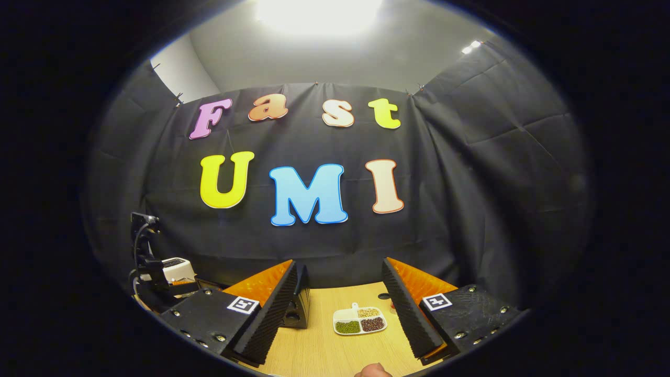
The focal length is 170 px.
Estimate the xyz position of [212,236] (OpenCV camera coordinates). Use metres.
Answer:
(-0.565, 0.231, 0.599)

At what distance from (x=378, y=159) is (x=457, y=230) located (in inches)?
22.31

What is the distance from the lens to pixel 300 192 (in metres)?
0.706

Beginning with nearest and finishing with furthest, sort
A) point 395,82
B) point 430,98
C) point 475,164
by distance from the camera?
point 475,164, point 430,98, point 395,82

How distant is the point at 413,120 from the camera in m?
0.897

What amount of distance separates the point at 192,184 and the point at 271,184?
17.70 inches

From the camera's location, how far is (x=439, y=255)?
682 mm

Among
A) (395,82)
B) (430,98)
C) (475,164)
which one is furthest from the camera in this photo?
(395,82)

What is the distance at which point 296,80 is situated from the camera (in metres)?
1.656

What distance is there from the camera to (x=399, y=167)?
0.800 meters

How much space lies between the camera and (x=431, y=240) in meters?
0.715

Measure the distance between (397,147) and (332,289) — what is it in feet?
2.725

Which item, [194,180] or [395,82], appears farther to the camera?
[395,82]

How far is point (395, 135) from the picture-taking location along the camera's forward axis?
33.48 inches

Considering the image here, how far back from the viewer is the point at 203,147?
2.219 feet

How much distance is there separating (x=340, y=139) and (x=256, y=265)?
773 millimetres

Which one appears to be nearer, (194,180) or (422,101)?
(194,180)

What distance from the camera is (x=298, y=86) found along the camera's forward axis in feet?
2.829

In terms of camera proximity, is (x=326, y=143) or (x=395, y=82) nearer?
(x=326, y=143)

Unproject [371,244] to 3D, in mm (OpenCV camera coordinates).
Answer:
(154, 258, 694)

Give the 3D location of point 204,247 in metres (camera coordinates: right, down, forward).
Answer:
(-0.620, 0.296, 0.574)

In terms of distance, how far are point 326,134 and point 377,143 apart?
10.21 inches

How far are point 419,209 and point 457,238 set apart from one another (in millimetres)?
275
